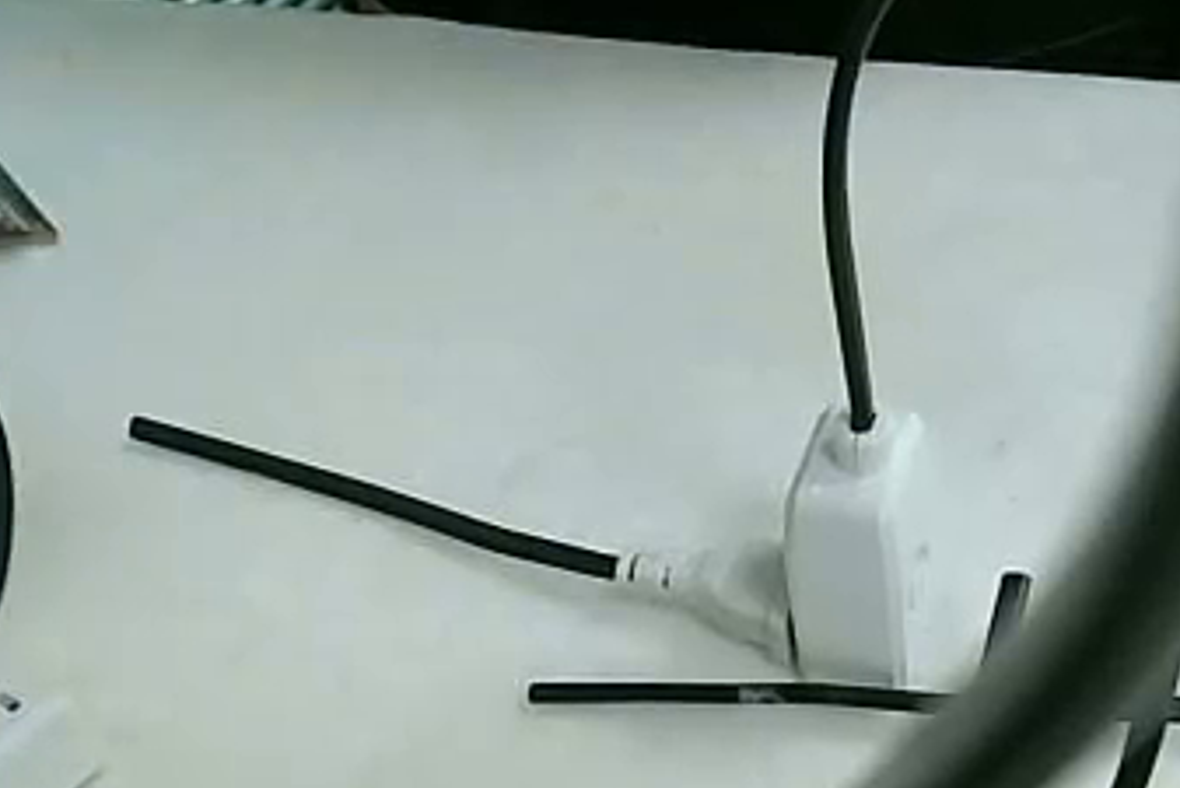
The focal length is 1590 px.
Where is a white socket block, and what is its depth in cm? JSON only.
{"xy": [852, 534], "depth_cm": 25.9}
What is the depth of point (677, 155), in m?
0.41
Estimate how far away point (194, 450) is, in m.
0.36
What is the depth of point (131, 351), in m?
0.39
